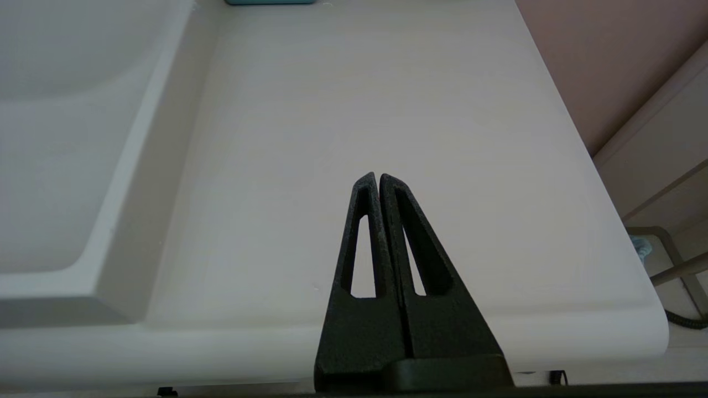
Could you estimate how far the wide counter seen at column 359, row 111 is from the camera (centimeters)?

36.0 centimeters

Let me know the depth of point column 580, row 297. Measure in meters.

0.263 meters

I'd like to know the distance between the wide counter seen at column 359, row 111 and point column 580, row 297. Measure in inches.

9.9 inches

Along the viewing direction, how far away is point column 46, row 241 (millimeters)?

330 millimeters

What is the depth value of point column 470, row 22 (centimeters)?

43.6 centimeters

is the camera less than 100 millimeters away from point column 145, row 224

nope

